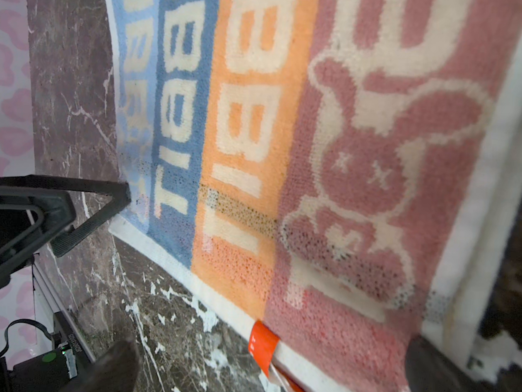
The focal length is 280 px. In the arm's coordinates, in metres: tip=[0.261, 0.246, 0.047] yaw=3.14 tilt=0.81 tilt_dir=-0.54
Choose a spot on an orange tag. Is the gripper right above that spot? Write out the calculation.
Orange tag: pixel (262, 343)
Where the gripper would land: (315, 320)
Offset right in the picture ≈ -0.028 m
Offset up in the picture ≈ -0.019 m
Picture right, in the arm's axes = (cos(yaw), sin(yaw)) = (cos(3.14), sin(3.14)) = (-1.000, 0.002)
Picture up, in the arm's axes = (-sin(yaw), cos(yaw)) = (-0.002, -1.000)
Move = offset right × picture right + offset up × picture up = -0.028 × (-1.000, 0.002) + (-0.019) × (-0.002, -1.000) = (0.028, 0.019) m
Target = tip + move = (0.261, 0.246) + (0.028, 0.019) = (0.289, 0.265) m
Distance to move = √(0.028² + 0.019²) = 0.034 m
Lined up (within 0.02 m)? 0.034 ≥ 0.02, so no
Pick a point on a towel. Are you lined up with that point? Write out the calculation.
Towel: pixel (334, 84)
Where the gripper would land: (315, 320)
Offset right in the picture ≈ 0.008 m
Offset up in the picture ≈ 0.088 m
Picture right, in the arm's axes = (cos(yaw), sin(yaw)) = (cos(3.14), sin(3.14)) = (-1.000, 0.002)
Picture up, in the arm's axes = (-sin(yaw), cos(yaw)) = (-0.002, -1.000)
Move = offset right × picture right + offset up × picture up = 0.008 × (-1.000, 0.002) + 0.088 × (-0.002, -1.000) = (-0.008, -0.088) m
Target = tip + move = (0.261, 0.246) + (-0.008, -0.088) = (0.253, 0.158) m
Distance to move = √((-0.008)² + (-0.088)²) = 0.088 m
Lined up (within 0.02 m)? 0.088 ≥ 0.02, so no
